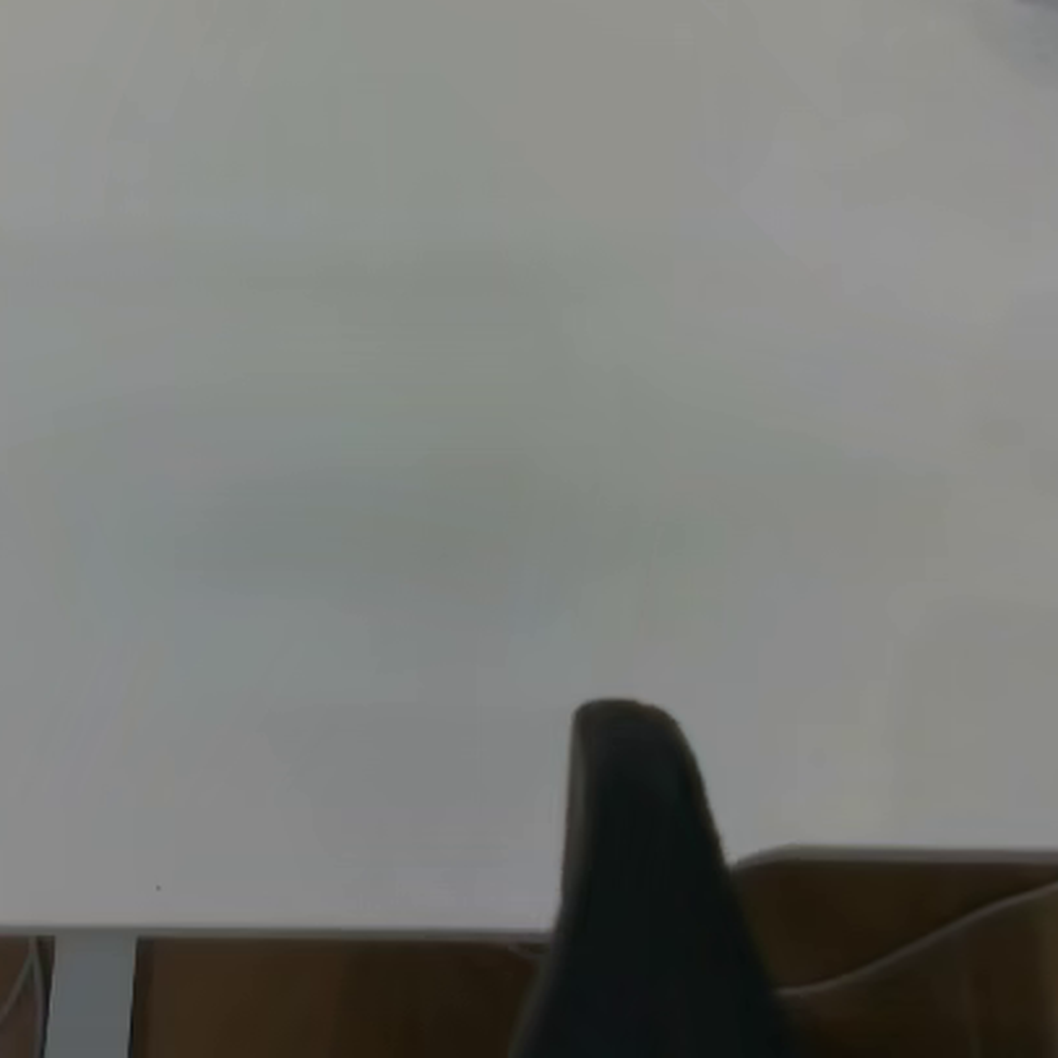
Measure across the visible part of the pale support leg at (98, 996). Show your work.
Actual size ≈ 6.0 cm
Edges: (51, 994), (132, 999)
Apparent size = √((132 - 51)² + (999 - 994)²) = 81 px
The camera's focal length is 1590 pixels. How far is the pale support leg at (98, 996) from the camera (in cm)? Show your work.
Distance = focal length × actual size / apparent size = 1590 × 6.0 / 81 = 117.8 cm
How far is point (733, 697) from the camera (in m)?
0.47
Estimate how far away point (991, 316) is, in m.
0.53
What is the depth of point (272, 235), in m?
0.55
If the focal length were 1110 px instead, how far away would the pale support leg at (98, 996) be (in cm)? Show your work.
Distance = focal length × actual size / apparent size = 1110 × 6.0 / 81 = 82.2 cm
